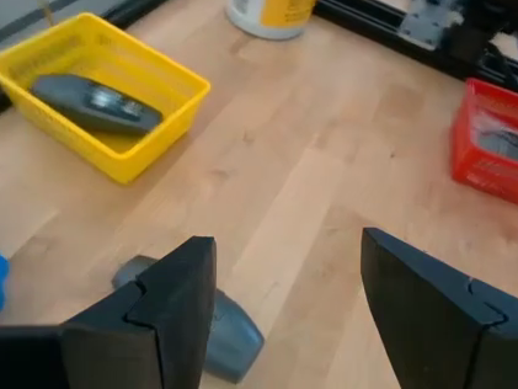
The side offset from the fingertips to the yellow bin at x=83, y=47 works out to 17.6 cm to the left.
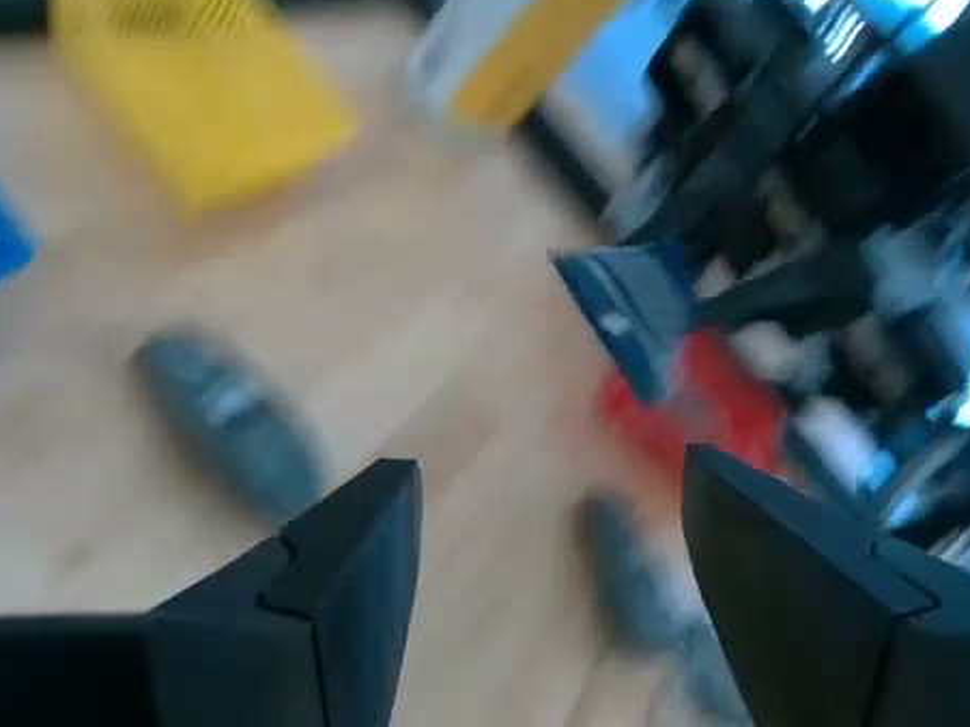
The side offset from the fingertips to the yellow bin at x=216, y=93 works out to 18.5 cm to the left.
